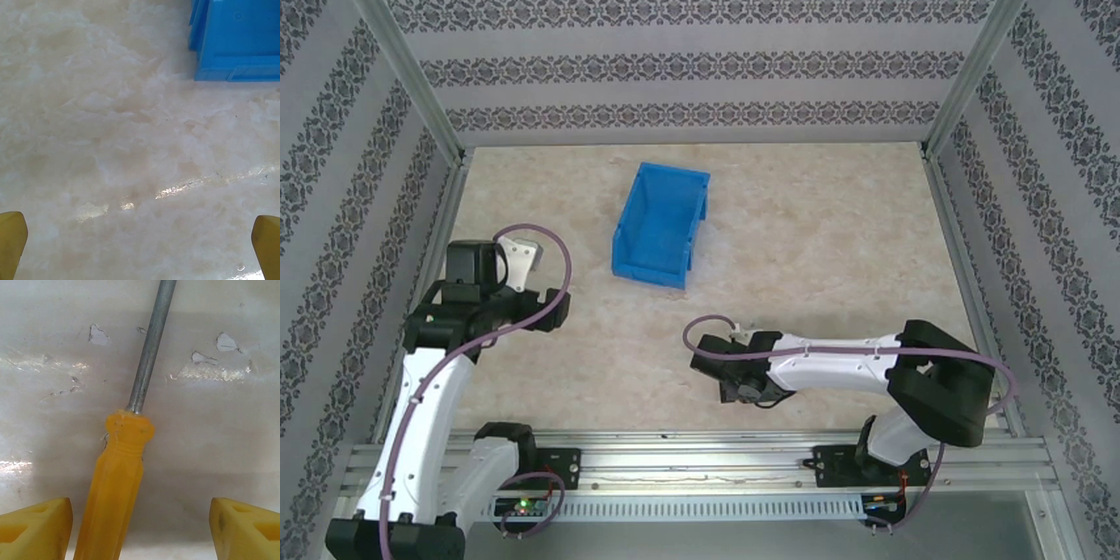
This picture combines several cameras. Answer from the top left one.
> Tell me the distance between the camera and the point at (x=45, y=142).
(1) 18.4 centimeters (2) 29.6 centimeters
2
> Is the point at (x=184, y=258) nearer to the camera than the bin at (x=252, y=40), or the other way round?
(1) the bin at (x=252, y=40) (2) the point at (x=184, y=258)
2
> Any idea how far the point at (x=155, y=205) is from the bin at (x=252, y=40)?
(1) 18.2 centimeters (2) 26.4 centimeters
2
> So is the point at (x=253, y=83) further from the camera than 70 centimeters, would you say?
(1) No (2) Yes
1
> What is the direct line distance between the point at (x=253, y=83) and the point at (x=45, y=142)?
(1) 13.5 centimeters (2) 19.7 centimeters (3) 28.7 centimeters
3
